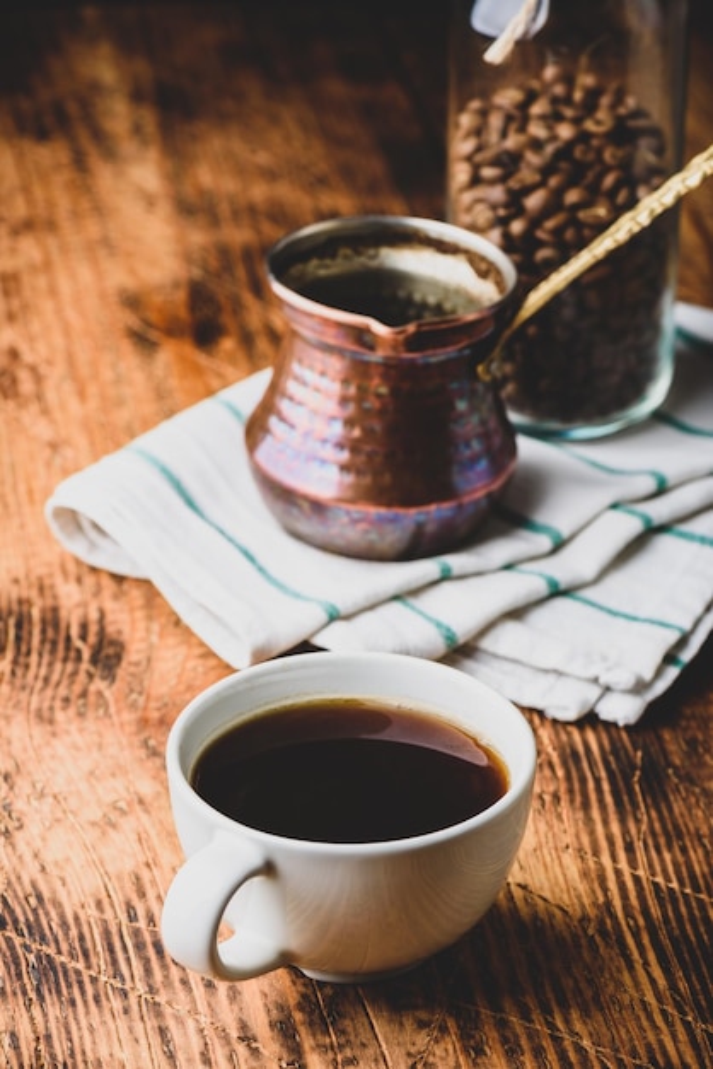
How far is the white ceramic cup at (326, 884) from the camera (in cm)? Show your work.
Edge pixels: (166, 776), (535, 776)
Actual size ≈ 8.9 cm
Size in pixels = 535 - 166 = 369 px
Focal length ≈ 2690 px
Distance from the camera = focal length × actual size / size in pixels = 2690 × 8.9 / 369 = 64.9 cm
